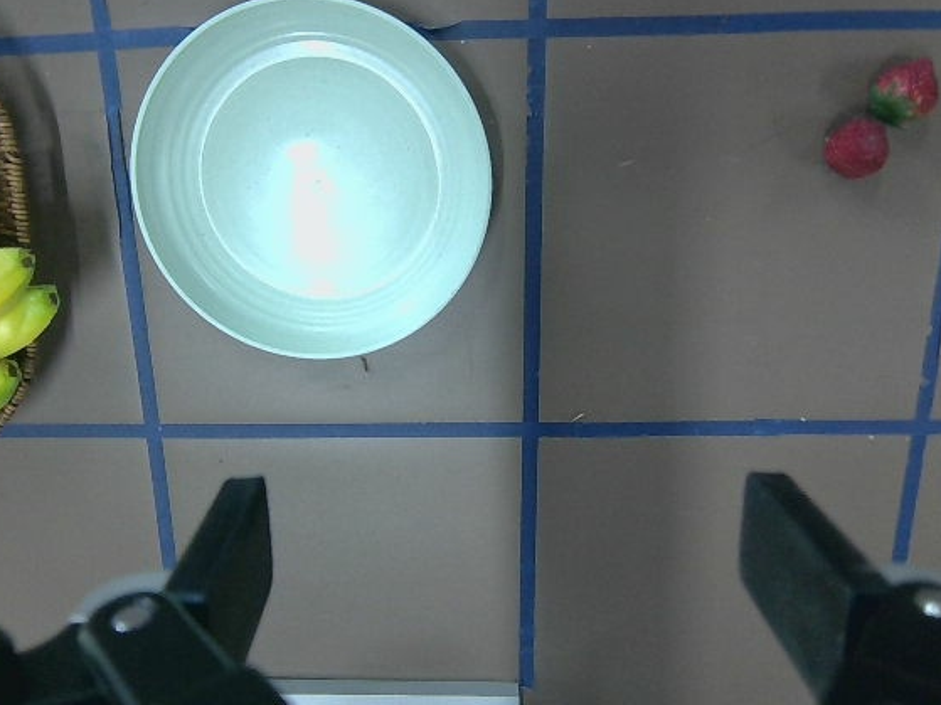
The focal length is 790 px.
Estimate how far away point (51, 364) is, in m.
0.488
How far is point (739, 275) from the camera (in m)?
0.458
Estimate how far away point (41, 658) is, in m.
0.099
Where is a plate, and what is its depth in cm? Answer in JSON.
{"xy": [312, 157], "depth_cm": 44.0}
